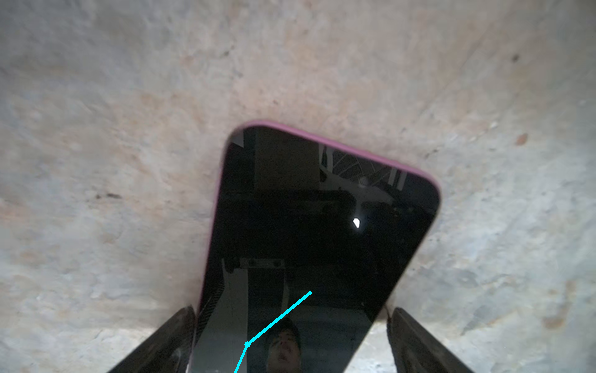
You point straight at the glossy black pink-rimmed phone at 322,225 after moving 1 cm right and 4 cm up.
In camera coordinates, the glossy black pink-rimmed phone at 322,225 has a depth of 8 cm.
